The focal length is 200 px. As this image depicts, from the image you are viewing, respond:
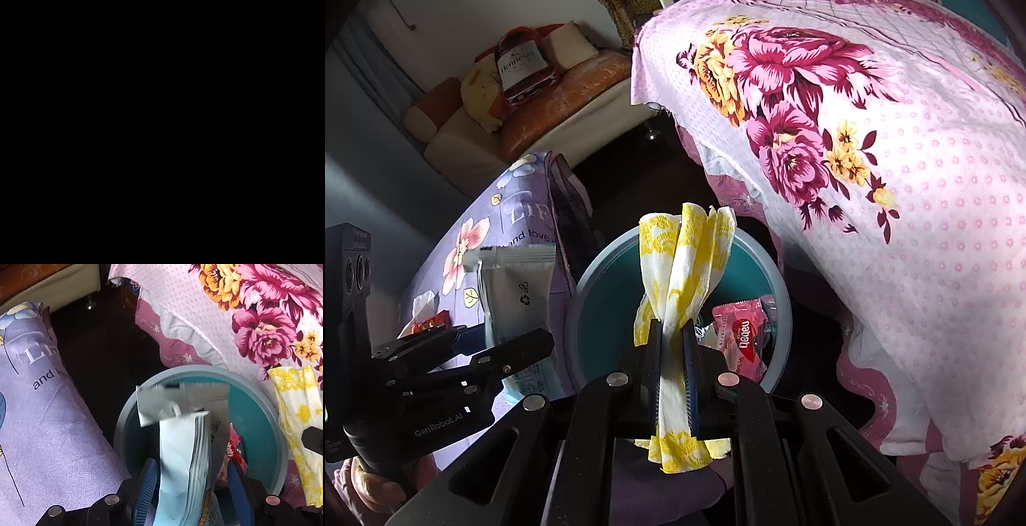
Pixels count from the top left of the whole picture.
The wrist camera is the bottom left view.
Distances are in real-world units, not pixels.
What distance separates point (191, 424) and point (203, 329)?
0.353 metres

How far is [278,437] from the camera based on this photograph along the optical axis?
238 millimetres

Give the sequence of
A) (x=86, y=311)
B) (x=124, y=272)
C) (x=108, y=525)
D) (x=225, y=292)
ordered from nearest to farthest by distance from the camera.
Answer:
(x=108, y=525)
(x=225, y=292)
(x=124, y=272)
(x=86, y=311)

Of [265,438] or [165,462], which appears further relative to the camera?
[265,438]

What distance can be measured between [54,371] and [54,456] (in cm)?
10.5

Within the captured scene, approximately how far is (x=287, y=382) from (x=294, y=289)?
0.227 meters

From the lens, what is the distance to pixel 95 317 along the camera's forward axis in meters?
1.036

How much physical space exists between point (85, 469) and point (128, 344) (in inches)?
33.50

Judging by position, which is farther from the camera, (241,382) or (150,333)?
(150,333)

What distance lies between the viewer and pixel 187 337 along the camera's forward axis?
1.616ft

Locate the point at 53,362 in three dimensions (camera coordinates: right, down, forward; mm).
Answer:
(-140, -44, 224)

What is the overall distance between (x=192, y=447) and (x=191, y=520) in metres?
0.049

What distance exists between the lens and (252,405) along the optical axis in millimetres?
282

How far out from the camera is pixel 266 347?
0.297 metres

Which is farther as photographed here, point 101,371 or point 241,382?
point 101,371

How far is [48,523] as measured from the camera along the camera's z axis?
5.7 centimetres

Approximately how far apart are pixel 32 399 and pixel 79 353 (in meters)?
0.800

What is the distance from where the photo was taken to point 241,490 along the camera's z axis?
0.081 m

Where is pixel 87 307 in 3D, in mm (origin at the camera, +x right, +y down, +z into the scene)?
(-464, -540, 1043)

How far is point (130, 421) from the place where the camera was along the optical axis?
24.6 cm

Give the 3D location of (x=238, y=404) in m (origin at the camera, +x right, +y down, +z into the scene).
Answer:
(0.128, 0.014, 0.304)

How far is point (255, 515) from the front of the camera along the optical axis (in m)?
0.061

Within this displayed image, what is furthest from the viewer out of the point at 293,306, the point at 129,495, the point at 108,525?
the point at 293,306
